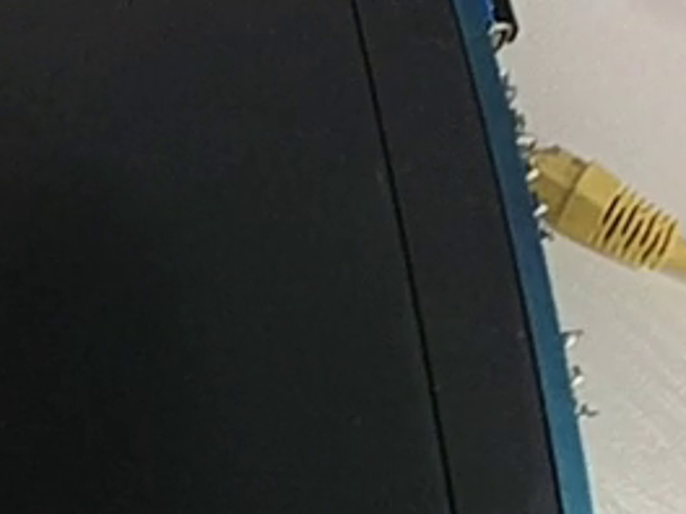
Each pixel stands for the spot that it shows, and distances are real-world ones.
Measure pixel (294, 16) to pixel (185, 253), straight line.
43 mm
So how far away from us is pixel (185, 253) in this picture?
132 mm
What is the distance between the camera and pixel (591, 29)?
188 mm
Is pixel (419, 58) nearer than 65 mm to the camera or not? Yes or no?
No
Tell me if pixel (131, 206) is beyond 89 mm from the camera. Yes or no?
Yes
How far away from the viewer does pixel (294, 16) sit?
142 mm
i need the depth for pixel (495, 281)
130 mm
